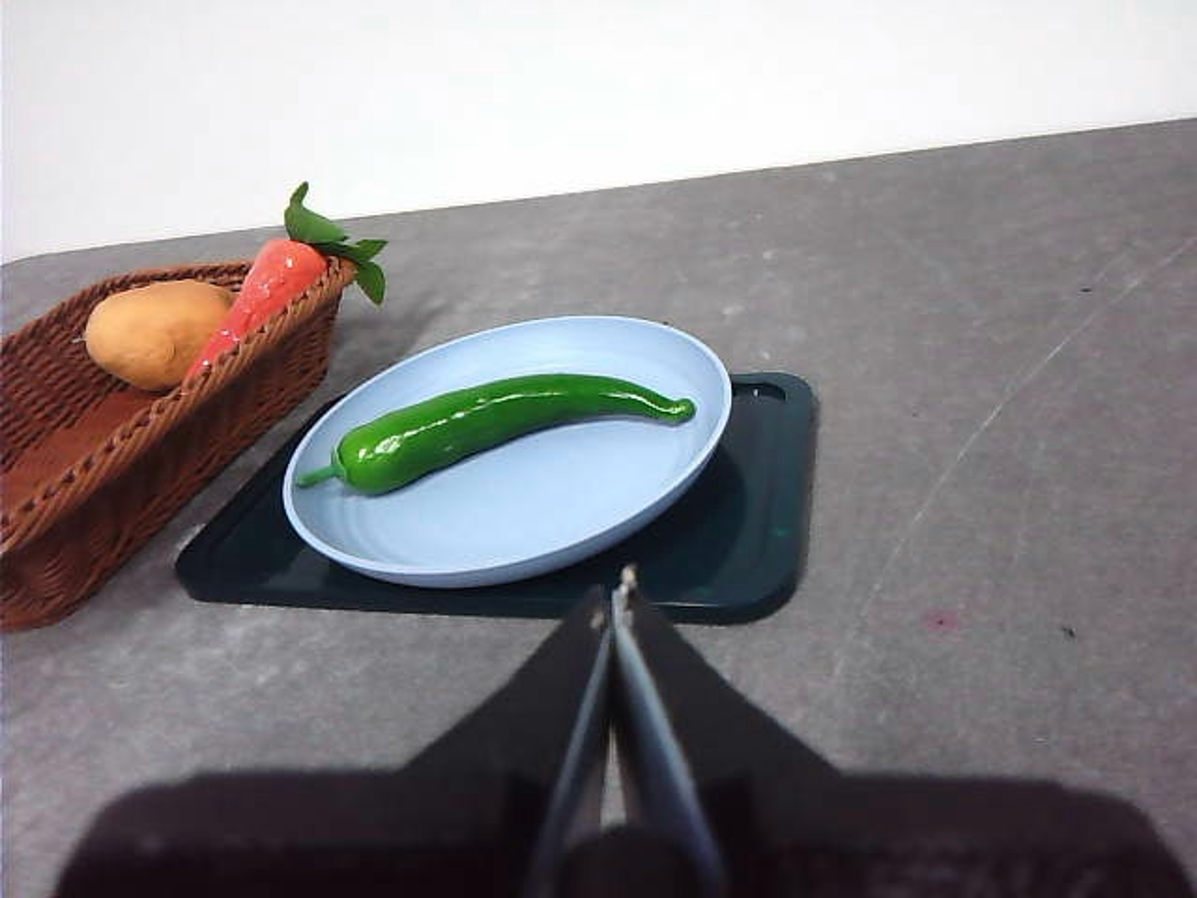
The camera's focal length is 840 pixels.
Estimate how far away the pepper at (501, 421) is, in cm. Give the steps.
True size ~ 14.4 cm
Endpoints: (332, 462), (648, 387)
Size in the image = sqrt((648 - 332)**2 + (462 - 387)**2) = 325 px
Depth = focal length * true size / size in the image = 840 * 14.4 / 325 = 37.2 cm
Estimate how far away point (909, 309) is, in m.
0.453
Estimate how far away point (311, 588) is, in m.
0.339
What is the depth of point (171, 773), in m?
0.278
